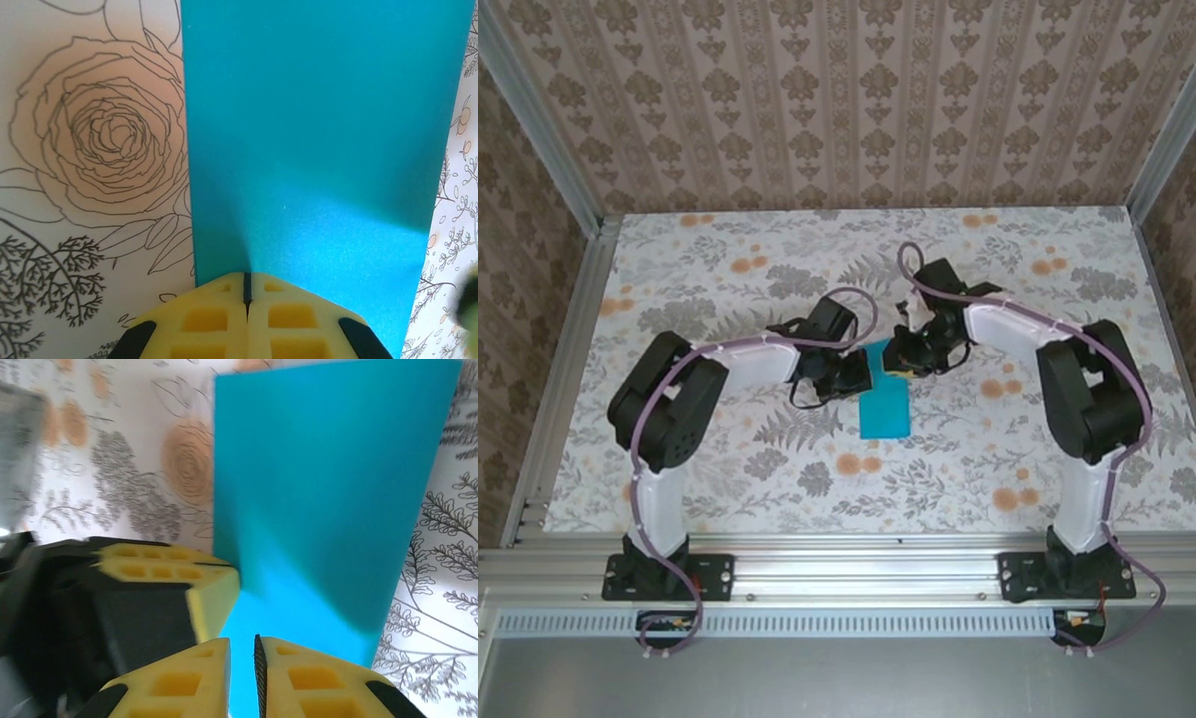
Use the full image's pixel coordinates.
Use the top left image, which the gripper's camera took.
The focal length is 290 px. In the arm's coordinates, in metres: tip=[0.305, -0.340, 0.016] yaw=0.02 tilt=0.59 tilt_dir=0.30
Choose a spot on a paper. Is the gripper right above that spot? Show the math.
Paper: at (321, 150)
Going straight down, the gripper lands at: (243, 284)
Gap right in the image ≈ 0.031 m
Gap up in the image ≈ 0.041 m
Image right, in the arm's axes = (cos(yaw), sin(yaw)) = (cos(0.02), sin(0.02)) = (1.000, 0.020)
Image up, in the arm's axes = (-sin(yaw), cos(yaw)) = (-0.020, 1.000)
Move = gap right · image right + gap up · image up = 0.031 · (1.000, 0.020) + 0.041 · (-0.020, 1.000) = (0.030, 0.042) m
New position = tip + move = (0.305, -0.340) + (0.030, 0.042) = (0.335, -0.298) m
Length of the move = √(0.030² + 0.042²) = 0.052 m
Lined up (within 0.02 m)? 0.052 ≥ 0.02, so no
